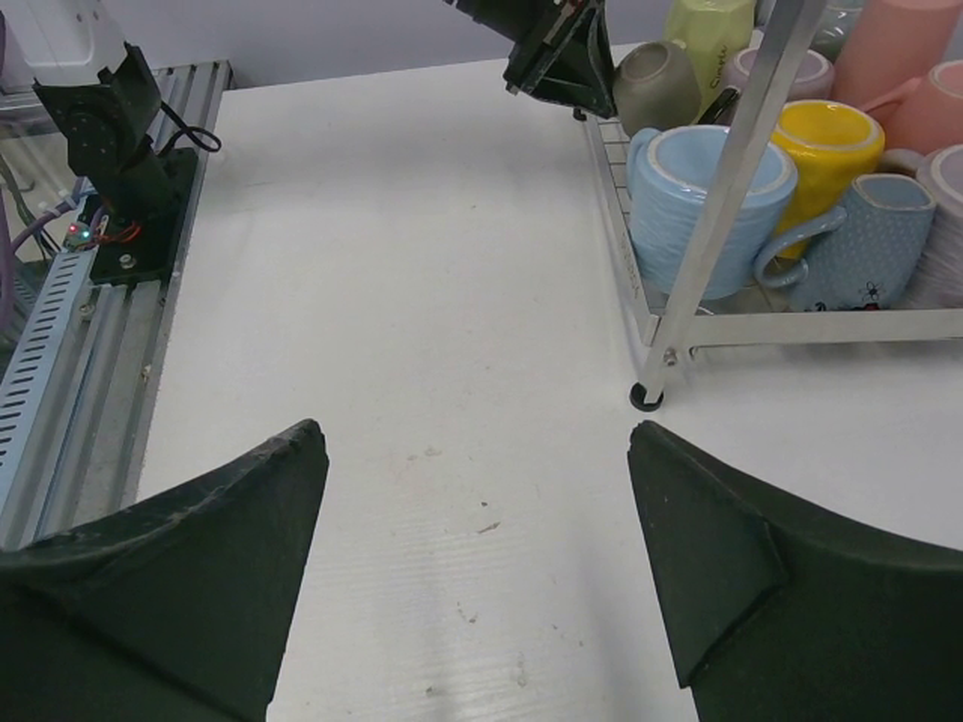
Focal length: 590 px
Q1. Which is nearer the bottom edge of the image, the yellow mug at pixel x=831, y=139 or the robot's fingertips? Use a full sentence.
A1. The robot's fingertips are closer to the bottom edge than the yellow mug at pixel x=831, y=139.

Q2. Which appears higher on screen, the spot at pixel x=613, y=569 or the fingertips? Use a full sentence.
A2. The fingertips are higher in the photo.

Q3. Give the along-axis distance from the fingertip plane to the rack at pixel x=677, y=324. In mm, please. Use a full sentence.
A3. Counting only the direction the gripper points, the rack at pixel x=677, y=324 is ahead of the jaw tips by 162 millimeters.

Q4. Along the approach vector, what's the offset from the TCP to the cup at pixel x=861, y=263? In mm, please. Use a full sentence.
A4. Only counting the approach direction, the cup at pixel x=861, y=263 is forward of the fingertip plane by 195 millimeters.

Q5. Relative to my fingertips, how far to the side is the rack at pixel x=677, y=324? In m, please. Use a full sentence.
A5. I need to move sideways to line up with the rack at pixel x=677, y=324, and the move is 0.118 meters right.

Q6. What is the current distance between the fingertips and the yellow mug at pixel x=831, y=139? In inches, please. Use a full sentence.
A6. Distance from the claw tips to the yellow mug at pixel x=831, y=139 is estimated at 15.1 inches.

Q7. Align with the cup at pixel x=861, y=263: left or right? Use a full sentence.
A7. Horizontally, the cup at pixel x=861, y=263 is offset from the gripper to the right.

